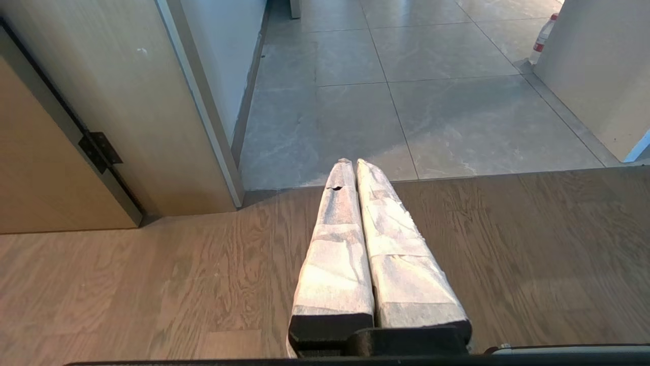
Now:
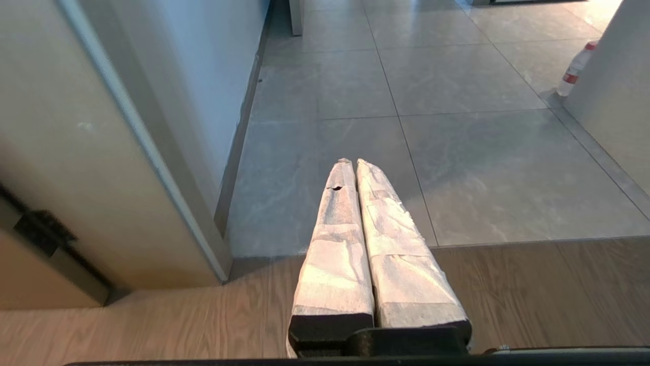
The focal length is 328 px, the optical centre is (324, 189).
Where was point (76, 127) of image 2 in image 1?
[134, 54]
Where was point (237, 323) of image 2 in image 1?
[250, 236]
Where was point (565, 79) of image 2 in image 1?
[535, 48]
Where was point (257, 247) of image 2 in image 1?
[265, 183]
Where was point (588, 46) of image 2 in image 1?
[552, 17]
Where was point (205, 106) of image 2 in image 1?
[220, 64]
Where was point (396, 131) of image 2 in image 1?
[385, 94]
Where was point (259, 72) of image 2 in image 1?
[261, 49]
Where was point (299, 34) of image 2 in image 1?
[298, 17]
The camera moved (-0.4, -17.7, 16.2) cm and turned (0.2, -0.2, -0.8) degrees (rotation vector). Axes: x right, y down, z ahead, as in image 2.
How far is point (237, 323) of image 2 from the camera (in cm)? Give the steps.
Same point in image 1: (250, 236)
Lens distortion: small
Corrected for the turn = (250, 236) rotated by (-0.2, 0.2, 0.8) degrees = (251, 236)
Disparity in y = 236 − 323 = -87 px
Pixels from centre = 236 − 189 = 47 px
Depth = (focal length × move down − pixels from centre × move ahead) / disparity = (328 × (-17.7) − 47 × 16.2) / (-87) = (-5805.6 − 761.4) / (-87) = -6567 / (-87) = 75.5 cm
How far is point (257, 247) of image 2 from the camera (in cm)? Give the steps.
Same point in image 1: (265, 183)
Lens distortion: small
Corrected for the turn = (265, 183) rotated by (-0.2, 0.2, 0.8) degrees = (266, 183)
Disparity in y = 183 − 247 = -64 px
Pixels from centre = 183 − 189 = -6 px
Depth = (focal length × move down − pixels from centre × move ahead) / disparity = (328 × (-17.7) − (-6) × 16.2) / (-64) = (-5805.6 − (-97.2)) / (-64) = -5708.4 / (-64) = 89.2 cm
